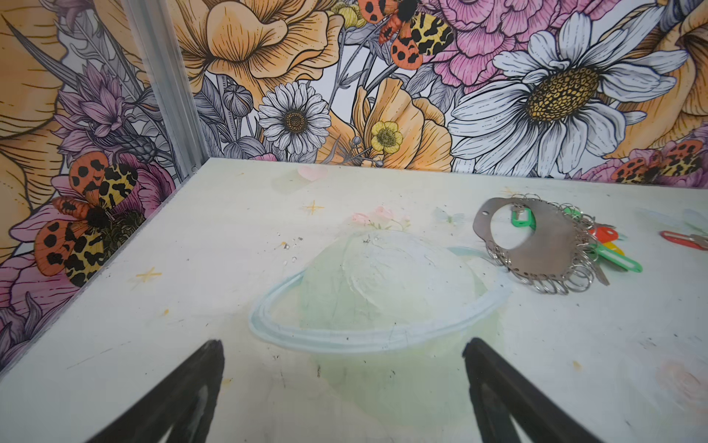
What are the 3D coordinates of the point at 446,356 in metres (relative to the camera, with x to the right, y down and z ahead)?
(0.086, 0.113, 0.210)

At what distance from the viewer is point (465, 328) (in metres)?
0.229

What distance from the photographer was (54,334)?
0.206 meters

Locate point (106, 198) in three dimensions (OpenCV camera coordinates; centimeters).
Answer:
(-30.2, -1.7, 31.4)

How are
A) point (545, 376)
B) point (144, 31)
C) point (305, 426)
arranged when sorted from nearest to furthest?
point (305, 426)
point (545, 376)
point (144, 31)

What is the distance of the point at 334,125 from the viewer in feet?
1.493

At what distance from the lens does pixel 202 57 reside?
15.58 inches

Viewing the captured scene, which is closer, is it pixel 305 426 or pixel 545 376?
pixel 305 426

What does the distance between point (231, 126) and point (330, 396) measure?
43.7 cm

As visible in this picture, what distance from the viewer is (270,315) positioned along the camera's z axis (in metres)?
0.229

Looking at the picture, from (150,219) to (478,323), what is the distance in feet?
1.289

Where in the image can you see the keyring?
(548,249)

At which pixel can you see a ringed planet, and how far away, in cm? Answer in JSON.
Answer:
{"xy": [375, 292], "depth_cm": 25.5}

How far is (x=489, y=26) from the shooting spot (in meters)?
0.363

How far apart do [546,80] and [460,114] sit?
5.29 inches

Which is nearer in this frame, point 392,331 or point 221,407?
point 221,407

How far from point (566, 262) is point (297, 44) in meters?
0.459

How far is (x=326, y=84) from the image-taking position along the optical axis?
415 millimetres

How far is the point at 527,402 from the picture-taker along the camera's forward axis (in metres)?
0.065
